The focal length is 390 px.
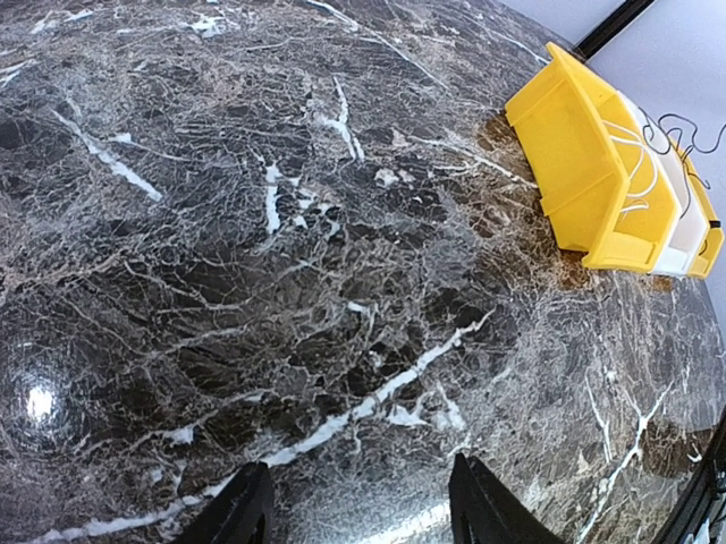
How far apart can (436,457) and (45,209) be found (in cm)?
21.1

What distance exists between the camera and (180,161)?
0.552 feet

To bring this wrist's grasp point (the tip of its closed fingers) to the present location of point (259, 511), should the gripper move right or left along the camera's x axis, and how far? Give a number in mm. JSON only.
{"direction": "left", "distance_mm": 22}

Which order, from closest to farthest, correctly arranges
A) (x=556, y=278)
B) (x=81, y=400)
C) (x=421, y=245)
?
(x=81, y=400), (x=421, y=245), (x=556, y=278)

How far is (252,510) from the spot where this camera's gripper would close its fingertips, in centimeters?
3.4

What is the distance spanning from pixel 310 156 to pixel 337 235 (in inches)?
1.86

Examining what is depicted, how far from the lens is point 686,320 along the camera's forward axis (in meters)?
0.36

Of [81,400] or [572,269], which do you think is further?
[572,269]

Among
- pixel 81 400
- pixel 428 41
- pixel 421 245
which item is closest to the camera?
pixel 81 400

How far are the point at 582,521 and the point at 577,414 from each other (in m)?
0.07

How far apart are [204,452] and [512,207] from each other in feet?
0.80

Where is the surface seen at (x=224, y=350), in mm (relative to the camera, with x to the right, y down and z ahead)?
(-52, 31, 147)

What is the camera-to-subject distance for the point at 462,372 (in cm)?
19.0

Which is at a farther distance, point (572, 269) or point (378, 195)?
point (572, 269)

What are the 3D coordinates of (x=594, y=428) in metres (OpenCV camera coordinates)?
(0.168, 0.108, 0.220)

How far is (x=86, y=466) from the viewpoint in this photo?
10.7 centimetres

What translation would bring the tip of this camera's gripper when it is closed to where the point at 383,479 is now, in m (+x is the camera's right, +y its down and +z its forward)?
(0.011, 0.036, 0.061)

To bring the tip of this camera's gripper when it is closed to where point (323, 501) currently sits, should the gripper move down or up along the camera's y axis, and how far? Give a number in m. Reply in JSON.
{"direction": "down", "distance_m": 0.038}

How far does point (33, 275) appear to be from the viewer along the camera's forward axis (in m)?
0.12

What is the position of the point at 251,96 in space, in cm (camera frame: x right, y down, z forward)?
(-5.8, -10.0, 20.0)

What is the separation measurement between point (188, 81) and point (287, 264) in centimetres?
12.2

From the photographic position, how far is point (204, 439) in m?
0.13

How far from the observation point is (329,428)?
15.2 centimetres

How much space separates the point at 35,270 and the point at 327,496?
152 mm

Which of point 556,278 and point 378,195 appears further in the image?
point 556,278

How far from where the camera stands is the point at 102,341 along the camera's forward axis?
127 mm

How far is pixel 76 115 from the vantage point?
0.498 feet
